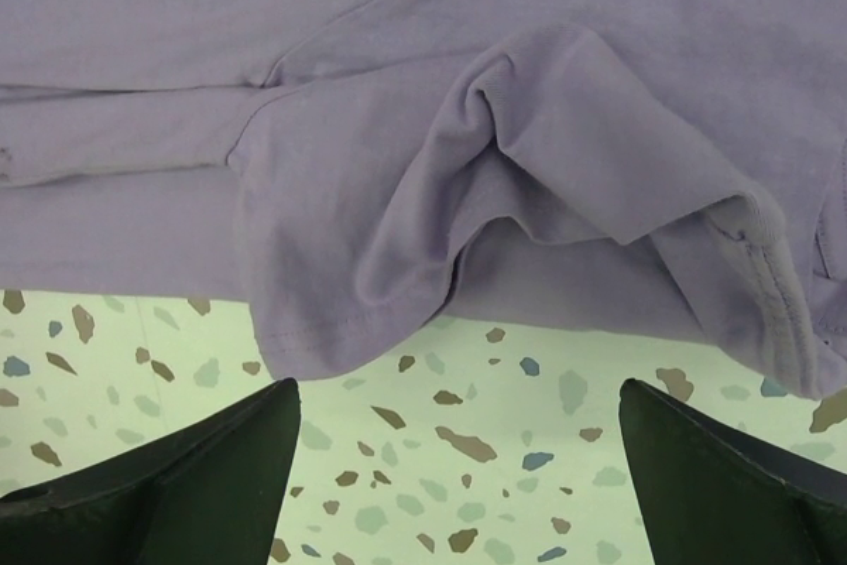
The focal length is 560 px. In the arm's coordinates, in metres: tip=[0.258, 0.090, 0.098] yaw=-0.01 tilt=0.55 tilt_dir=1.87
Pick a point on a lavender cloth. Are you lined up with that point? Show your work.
Lavender cloth: at (647, 157)
Going straight down, the gripper lands at: (499, 295)
Gap right in the image: about 0.046 m
Gap up in the image: about 0.059 m
Image right, in the arm's axes = (cos(yaw), sin(yaw)) = (cos(-0.01), sin(-0.01)) = (1.000, -0.010)
Image up, in the arm's axes = (-sin(yaw), cos(yaw)) = (0.010, 1.000)
Move = gap right * image right + gap up * image up = 0.046 * (1.000, -0.010) + 0.059 * (0.010, 1.000) = (0.047, 0.059) m
Goal = tip + move = (0.258, 0.090) + (0.047, 0.059) = (0.305, 0.149) m
Length of the move = sqrt(0.047^2 + 0.059^2) = 0.075 m
Lined up (within 0.02 m)? 0.075 >= 0.02, so no
